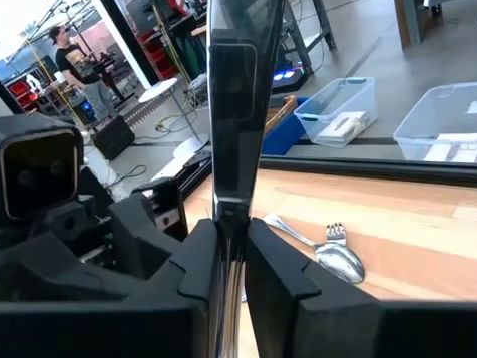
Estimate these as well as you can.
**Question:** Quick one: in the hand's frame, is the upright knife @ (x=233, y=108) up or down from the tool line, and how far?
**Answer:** 4.2 cm up.

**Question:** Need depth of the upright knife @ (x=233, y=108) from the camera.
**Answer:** 9.1 cm.

